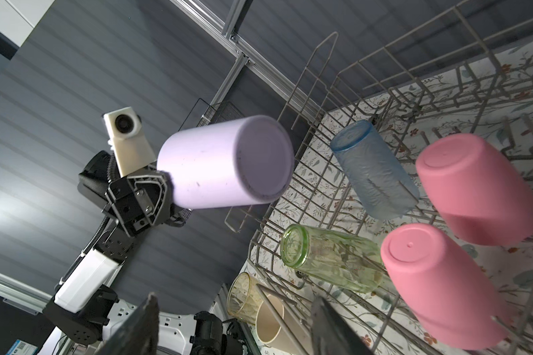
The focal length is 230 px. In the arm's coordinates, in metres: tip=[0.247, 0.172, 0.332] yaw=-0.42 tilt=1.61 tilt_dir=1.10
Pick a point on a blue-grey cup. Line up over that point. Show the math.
Blue-grey cup: pixel (375, 171)
Spot straight below the gripper: below the image
Offset right in the image ≈ 0.100 m
Offset up in the image ≈ 0.246 m
Image right, in the arm's axes = (cos(yaw), sin(yaw)) = (cos(-0.42), sin(-0.42)) = (0.913, -0.408)
Image up, in the arm's axes = (-sin(yaw), cos(yaw)) = (0.408, 0.913)
Move = offset right × image right + offset up × image up = 0.100 × (0.913, -0.408) + 0.246 × (0.408, 0.913) = (0.192, 0.184) m
Goal = tip + move = (0.247, 0.172) + (0.192, 0.184) = (0.439, 0.356) m
Length of the move = √(0.192² + 0.184²) = 0.266 m
Lined up to begin with (within 0.02 m)? 0.266 ≥ 0.02, so no
